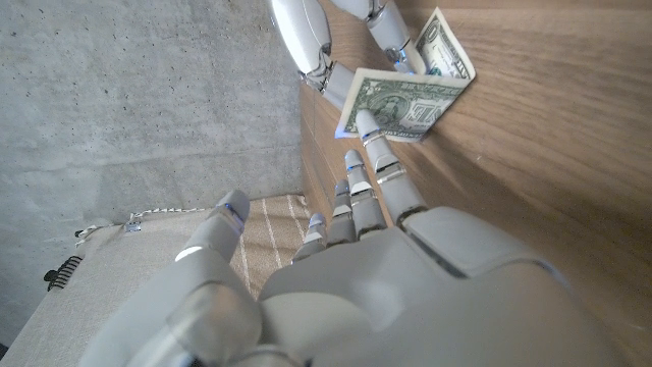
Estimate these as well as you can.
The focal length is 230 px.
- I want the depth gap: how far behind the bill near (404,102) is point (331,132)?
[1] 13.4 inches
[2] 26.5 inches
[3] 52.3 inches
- 1
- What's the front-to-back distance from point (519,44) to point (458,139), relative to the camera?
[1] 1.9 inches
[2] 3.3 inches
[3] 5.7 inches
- 1
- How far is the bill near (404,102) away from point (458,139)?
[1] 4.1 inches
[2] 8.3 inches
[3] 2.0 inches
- 3
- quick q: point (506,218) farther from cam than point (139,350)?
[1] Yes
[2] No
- 1
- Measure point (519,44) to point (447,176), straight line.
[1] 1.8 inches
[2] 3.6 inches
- 2
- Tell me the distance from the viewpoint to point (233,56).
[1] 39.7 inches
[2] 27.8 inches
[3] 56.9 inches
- 2
